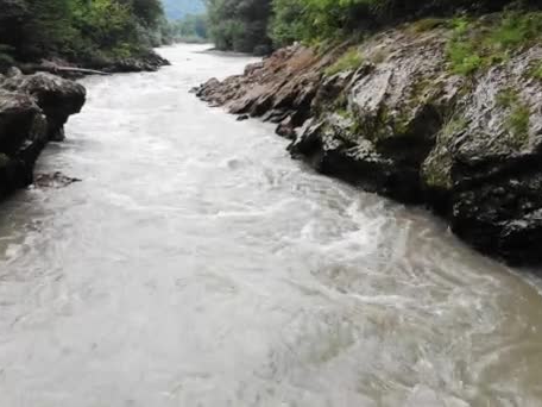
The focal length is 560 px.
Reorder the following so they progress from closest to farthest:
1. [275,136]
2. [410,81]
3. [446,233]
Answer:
[446,233] < [410,81] < [275,136]

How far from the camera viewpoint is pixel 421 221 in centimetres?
797

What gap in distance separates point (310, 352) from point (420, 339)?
102 cm

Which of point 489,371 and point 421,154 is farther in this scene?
point 421,154

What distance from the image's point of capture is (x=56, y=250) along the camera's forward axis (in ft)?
22.7

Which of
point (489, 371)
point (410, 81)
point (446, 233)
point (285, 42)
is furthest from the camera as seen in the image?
point (285, 42)

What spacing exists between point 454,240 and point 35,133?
23.6 feet

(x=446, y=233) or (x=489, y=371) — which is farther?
(x=446, y=233)

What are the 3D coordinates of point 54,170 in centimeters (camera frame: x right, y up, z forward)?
(-413, 62, 1063)

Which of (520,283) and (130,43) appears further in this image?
(130,43)

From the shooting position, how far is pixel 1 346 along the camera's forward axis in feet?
15.9

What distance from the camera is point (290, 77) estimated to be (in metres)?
16.8

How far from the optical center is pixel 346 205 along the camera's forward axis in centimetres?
879

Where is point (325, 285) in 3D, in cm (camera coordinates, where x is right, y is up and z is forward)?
(59, -89, 616)

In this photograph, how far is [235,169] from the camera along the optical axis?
36.2 ft

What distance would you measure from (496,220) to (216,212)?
3934 mm

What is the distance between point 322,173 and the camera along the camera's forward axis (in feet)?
34.4

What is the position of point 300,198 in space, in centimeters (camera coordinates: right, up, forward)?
(48, 9, 918)

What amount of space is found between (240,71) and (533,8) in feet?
73.1

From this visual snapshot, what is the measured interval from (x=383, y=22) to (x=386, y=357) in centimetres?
1064

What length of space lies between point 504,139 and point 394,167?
7.24 ft

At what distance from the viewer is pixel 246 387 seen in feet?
14.7

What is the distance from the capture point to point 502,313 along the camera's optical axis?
18.3ft
